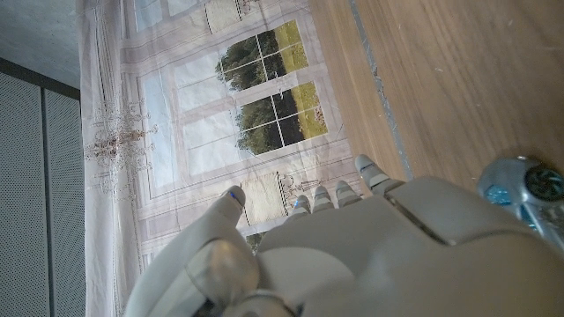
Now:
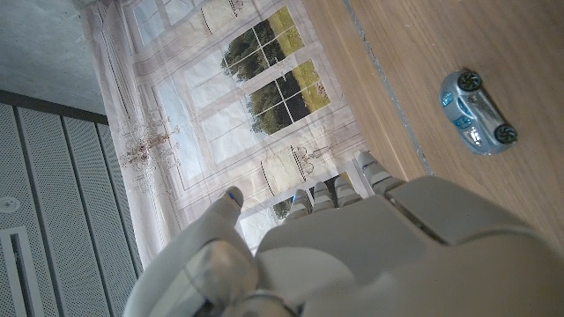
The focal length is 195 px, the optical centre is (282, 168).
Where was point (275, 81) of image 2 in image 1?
[271, 97]
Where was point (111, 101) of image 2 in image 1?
[89, 84]
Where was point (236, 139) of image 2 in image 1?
[218, 152]
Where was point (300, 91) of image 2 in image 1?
[297, 113]
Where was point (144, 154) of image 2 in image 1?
[113, 149]
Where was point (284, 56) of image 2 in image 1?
[285, 72]
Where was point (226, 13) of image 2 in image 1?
[231, 15]
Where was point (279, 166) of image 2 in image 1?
[261, 193]
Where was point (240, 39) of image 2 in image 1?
[240, 45]
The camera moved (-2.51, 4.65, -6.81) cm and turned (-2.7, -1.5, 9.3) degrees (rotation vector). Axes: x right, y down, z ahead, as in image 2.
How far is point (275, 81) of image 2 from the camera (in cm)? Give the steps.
Match in image 1: (271, 97)
Lens distortion: small, but non-square pixels can throw off triangulation
Depth ≈ 59.8 cm
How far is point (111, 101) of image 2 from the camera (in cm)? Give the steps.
Match in image 1: (89, 84)
Lens distortion: small, but non-square pixels can throw off triangulation
Depth ≈ 72.3 cm
